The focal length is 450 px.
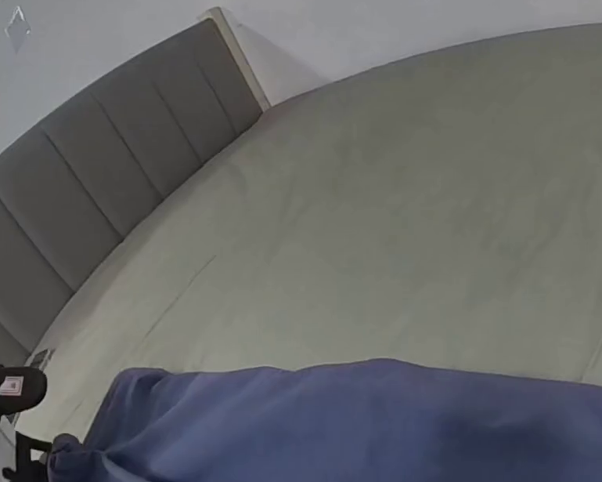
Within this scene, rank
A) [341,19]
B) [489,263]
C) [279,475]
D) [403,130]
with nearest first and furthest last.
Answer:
[279,475], [489,263], [403,130], [341,19]

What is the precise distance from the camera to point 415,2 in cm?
106.3

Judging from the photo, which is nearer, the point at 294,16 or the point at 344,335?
the point at 344,335

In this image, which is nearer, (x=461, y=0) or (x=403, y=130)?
(x=403, y=130)

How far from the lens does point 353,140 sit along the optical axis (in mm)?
672

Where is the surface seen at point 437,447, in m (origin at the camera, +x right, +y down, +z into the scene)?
(0.060, 0.096, 0.184)

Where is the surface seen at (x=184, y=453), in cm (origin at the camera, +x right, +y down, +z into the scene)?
(-8.8, 13.4, 28.3)

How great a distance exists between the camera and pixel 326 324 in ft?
1.096

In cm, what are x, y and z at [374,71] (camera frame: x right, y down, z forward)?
(15.8, -44.3, 113.2)

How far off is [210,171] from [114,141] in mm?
268

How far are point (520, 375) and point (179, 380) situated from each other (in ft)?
0.904

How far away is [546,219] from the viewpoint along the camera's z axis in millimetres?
301

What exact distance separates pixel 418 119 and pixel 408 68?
0.426 meters

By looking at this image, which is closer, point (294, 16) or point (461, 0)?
point (461, 0)

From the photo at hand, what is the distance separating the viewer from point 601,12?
814mm

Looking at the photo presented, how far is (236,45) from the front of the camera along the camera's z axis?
54.83 inches

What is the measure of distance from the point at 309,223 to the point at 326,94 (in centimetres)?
73.5

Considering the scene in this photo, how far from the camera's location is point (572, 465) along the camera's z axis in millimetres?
140

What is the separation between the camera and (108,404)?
39.0 centimetres

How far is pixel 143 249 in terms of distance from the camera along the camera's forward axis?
83.7cm

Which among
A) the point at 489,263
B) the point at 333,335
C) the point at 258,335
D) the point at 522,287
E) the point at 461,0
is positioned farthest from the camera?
the point at 461,0

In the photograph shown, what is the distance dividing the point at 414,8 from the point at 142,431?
111.8cm

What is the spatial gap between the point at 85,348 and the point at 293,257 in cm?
38.6
